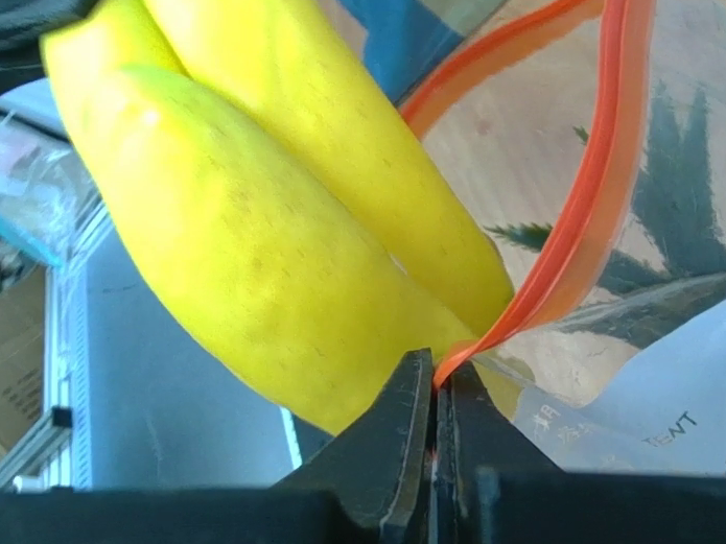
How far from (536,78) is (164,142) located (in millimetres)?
415

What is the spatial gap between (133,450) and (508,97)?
55.9 cm

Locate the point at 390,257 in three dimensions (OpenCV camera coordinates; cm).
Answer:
(0.6, -0.3, 15.1)

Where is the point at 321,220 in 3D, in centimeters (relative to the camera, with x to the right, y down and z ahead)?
(-0.8, -1.1, 14.5)

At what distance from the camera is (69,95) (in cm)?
16.8

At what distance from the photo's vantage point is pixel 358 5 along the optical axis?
572 mm

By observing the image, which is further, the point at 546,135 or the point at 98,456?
the point at 98,456

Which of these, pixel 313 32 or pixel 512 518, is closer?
pixel 512 518

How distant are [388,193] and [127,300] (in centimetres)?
80.4

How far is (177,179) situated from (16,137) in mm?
1056

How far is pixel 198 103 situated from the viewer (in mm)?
151

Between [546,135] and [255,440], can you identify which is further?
[255,440]

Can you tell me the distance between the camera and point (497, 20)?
0.555 m

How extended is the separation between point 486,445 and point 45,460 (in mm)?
966

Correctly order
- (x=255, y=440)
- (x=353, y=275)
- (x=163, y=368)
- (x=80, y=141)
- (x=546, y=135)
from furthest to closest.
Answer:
(x=163, y=368)
(x=255, y=440)
(x=546, y=135)
(x=80, y=141)
(x=353, y=275)

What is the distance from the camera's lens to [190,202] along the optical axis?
0.145m

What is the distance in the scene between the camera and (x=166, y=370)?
772 mm

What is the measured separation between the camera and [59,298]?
1077 mm

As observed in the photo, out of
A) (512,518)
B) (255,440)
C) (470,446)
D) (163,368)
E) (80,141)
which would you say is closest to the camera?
(512,518)

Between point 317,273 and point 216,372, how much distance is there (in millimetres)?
579

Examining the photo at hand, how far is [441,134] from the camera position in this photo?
56.3 centimetres

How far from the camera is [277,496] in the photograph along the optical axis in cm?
3.5

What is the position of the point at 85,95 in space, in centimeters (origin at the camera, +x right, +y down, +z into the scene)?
(-6.4, -4.1, 16.4)
